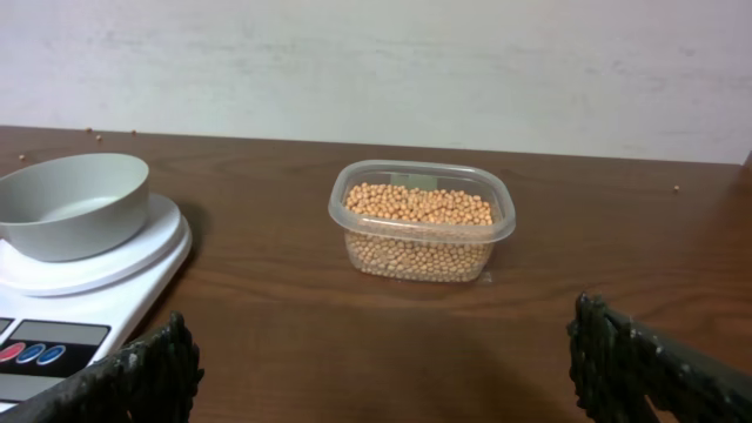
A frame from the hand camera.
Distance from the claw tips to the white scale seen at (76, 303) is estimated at 292 mm.
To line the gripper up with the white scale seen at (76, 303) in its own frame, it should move 222 mm to the left and 110 mm down.
